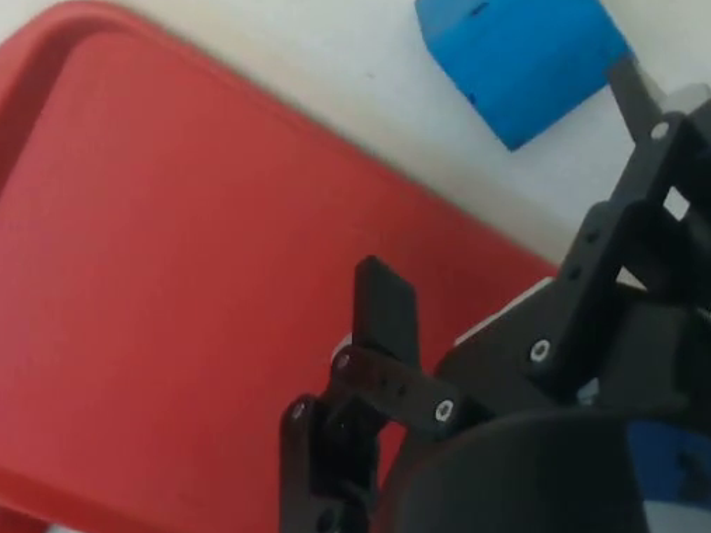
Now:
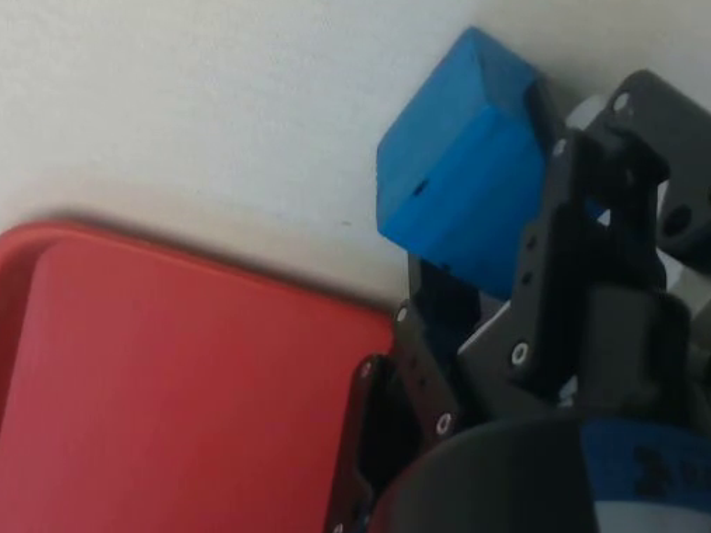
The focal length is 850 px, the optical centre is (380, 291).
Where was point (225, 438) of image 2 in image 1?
[202, 278]
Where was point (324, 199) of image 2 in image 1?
[358, 47]
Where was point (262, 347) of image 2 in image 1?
[263, 188]
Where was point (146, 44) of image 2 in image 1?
out of view
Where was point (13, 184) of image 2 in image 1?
out of view
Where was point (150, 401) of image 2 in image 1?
[141, 225]
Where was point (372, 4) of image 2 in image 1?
out of view
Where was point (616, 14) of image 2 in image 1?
out of view
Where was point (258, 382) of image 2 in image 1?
[249, 224]
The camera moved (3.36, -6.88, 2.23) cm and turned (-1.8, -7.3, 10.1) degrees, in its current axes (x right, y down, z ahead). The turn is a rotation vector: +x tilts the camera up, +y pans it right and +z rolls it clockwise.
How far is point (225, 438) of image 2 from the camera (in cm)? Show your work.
Match in image 1: (202, 278)
Lens distortion: small
Without the rotation = (202, 278) rotated by (1.8, 7.3, -10.1) degrees = (310, 273)
Parallax in y = 273 - 438 = -165 px
Pixels from centre = 273 - 291 = -18 px
Depth = (focal length * move down - pixels from centre * move ahead) / parallax = (850 * (-6.88) - (-18) * 2.23) / (-165) = (-5848 - (-40.14)) / (-165) = -5807.86 / (-165) = 35.2 cm
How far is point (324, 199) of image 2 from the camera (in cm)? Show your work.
Match in image 1: (358, 47)
Lens distortion: small
Without the rotation = (358, 47) rotated by (1.8, 7.3, -10.1) degrees = (421, 16)
Parallax in y = 16 - 199 = -183 px
Pixels from centre = 16 - 291 = -275 px
Depth = (focal length * move down - pixels from centre * move ahead) / parallax = (850 * (-6.88) - (-275) * 2.23) / (-183) = (-5848 - (-613.25)) / (-183) = -5234.75 / (-183) = 28.6 cm
